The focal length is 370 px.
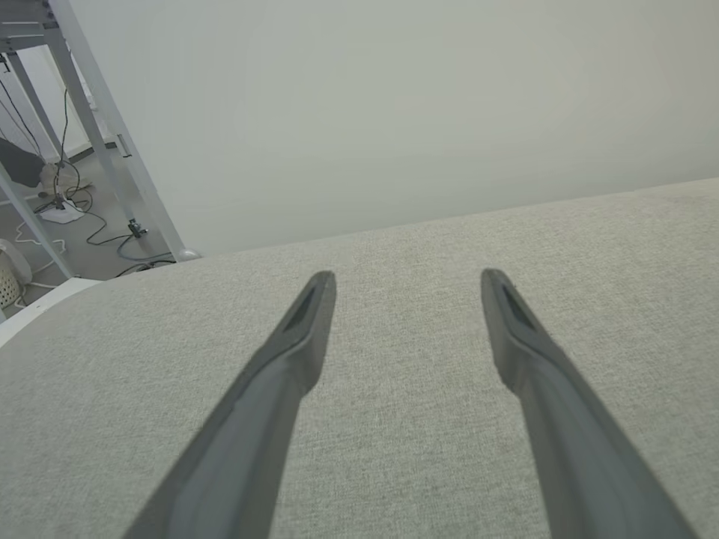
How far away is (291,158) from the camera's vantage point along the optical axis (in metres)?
0.52

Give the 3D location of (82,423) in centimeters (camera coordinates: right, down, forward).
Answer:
(-16.7, 9.3, 23.3)

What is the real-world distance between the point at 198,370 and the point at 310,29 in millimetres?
389

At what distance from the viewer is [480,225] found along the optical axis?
1.096 ft

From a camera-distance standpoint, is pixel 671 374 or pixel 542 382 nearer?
pixel 542 382

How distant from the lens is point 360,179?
52.4 cm

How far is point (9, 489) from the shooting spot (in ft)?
0.68

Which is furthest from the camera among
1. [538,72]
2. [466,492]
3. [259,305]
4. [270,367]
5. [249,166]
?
[249,166]

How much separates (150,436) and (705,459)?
275 millimetres

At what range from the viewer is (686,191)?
32.7 cm

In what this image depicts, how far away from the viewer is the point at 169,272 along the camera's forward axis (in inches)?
14.87

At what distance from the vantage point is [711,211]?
0.29 meters

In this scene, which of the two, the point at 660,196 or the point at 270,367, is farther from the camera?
the point at 660,196

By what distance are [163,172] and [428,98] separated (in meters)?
0.40

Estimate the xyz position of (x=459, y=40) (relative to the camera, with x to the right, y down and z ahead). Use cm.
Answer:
(11.7, -27.1, 41.1)

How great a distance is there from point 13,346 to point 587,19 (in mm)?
684

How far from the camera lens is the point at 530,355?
0.07 m

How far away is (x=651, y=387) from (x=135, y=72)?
621 millimetres

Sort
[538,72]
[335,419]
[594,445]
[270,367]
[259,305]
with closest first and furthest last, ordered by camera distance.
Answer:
[594,445] → [270,367] → [335,419] → [259,305] → [538,72]

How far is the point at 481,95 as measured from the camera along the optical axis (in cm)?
44.8

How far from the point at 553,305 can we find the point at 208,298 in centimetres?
26.7

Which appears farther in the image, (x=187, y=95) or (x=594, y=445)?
(x=187, y=95)

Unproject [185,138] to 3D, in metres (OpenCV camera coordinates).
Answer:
(-0.239, -0.181, 0.519)
